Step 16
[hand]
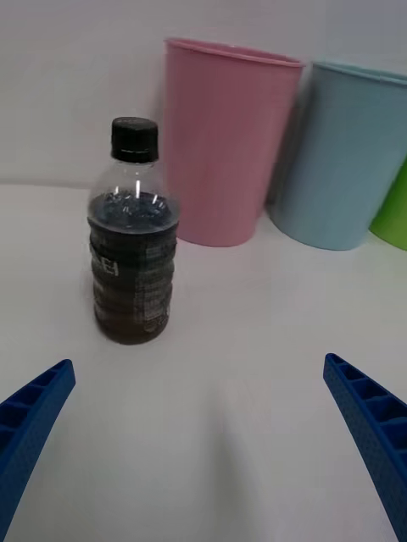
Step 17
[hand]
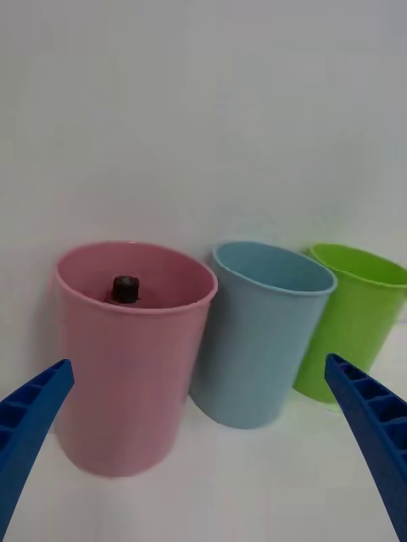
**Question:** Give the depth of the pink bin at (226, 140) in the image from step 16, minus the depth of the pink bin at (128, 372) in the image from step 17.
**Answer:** 6.4cm

